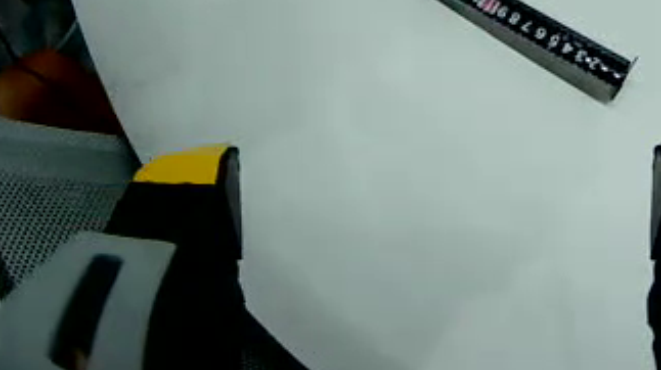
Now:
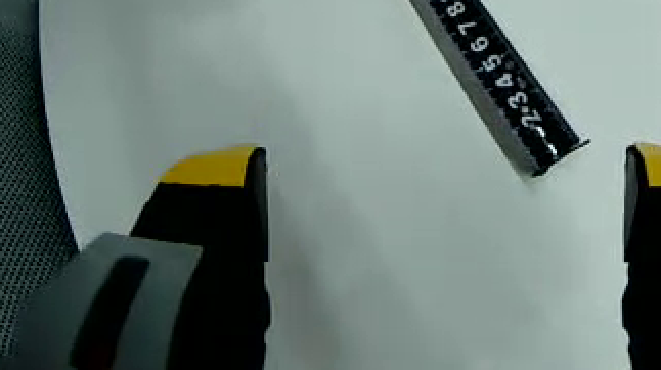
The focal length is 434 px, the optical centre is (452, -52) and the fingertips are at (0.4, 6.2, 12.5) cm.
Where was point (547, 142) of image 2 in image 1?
[613, 72]
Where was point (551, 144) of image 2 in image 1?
[615, 72]
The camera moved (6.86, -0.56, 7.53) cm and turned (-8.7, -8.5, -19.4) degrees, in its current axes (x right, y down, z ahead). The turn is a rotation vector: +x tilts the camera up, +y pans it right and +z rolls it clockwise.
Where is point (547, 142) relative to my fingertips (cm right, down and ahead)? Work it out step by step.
Match in image 1: (613, 72)
Lens distortion: noticeable, but triangulation still works here
Without the rotation = (613, 72) rotated by (8.7, 8.5, 19.4) degrees = (640, 67)
Parallax in x = 640 - 547 = 93 px
Pixels from centre = 640 - 452 = 188 px
Depth = (focal length · move right - pixels from centre · move ahead) / parallax = (434 · 6.86 - 188 · 7.53) / 93 = (2977.24 - 1415.64) / 93 = 1561.6 / 93 = 16.8 cm
Right of the camera ≈ 4.0 cm
Down from the camera ≈ 8.3 cm
Offset = (right, down, depth) - fingertips = (4.0, 8.3, 16.8) - (0.4, 6.2, 12.5) = (3.6, 2.1, 4.3) cm
Between the fingers? no
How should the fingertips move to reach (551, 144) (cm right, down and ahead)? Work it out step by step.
Match in image 1: (615, 72)
Lens distortion: noticeable, but triangulation still works here
Without the rotation = (615, 72) rotated by (8.7, 8.5, 19.4) degrees = (642, 68)
Parallax in x = 642 - 551 = 91 px
Pixels from centre = 642 - 452 = 190 px
Depth = (focal length · move right - pixels from centre · move ahead) / parallax = (434 · 6.86 - 190 · 7.53) / 91 = (2977.24 - 1430.7) / 91 = 1546.54 / 91 = 17.0 cm
Right of the camera ≈ 4.3 cm
Down from the camera ≈ 8.5 cm
Offset = (right, down, depth) - fingertips = (4.3, 8.5, 17.0) - (0.4, 6.2, 12.5) = (3.9, 2.3, 4.5) cm
Between the fingers? no
